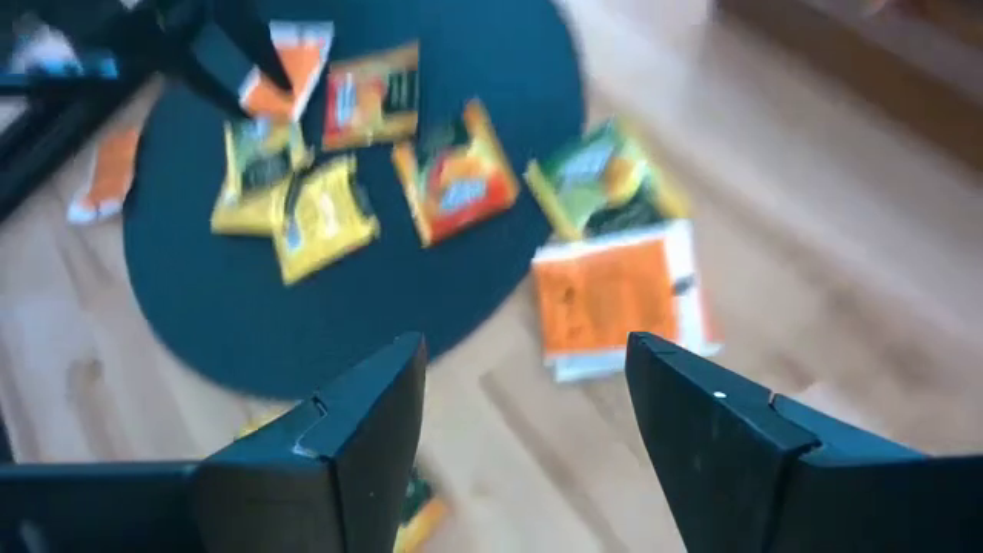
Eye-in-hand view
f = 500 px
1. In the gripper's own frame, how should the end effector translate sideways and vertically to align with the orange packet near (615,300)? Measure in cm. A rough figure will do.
Right by 6 cm, down by 5 cm
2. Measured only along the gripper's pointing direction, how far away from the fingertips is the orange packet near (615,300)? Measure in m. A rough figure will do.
Roughly 0.14 m
